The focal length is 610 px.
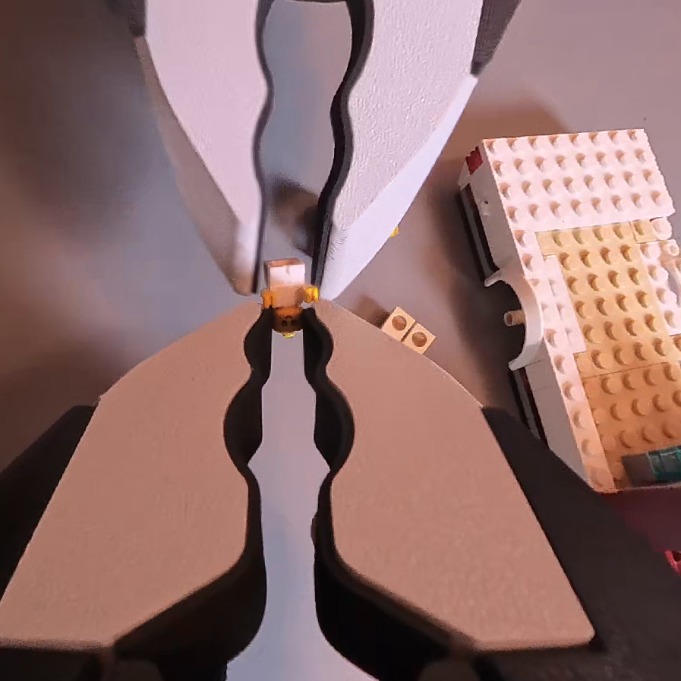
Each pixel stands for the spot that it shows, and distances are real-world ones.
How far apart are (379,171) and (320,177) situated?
8.2 cm

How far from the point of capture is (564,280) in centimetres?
20.0

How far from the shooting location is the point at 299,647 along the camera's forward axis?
16.4 cm

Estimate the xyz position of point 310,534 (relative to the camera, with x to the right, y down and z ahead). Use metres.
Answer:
(-0.009, 0.055, 0.173)

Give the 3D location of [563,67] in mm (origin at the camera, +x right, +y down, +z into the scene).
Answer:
(87, -107, 252)

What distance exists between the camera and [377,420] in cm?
9.4

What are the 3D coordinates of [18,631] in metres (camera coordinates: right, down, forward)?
(-0.034, 0.031, 0.061)

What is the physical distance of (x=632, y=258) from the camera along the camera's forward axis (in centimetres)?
20.8

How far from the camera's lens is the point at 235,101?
120mm

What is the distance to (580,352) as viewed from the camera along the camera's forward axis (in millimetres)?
194

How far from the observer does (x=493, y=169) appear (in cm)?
19.8

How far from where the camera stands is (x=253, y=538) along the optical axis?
0.242ft

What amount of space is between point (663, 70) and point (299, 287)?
219 millimetres

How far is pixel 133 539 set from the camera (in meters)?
0.072
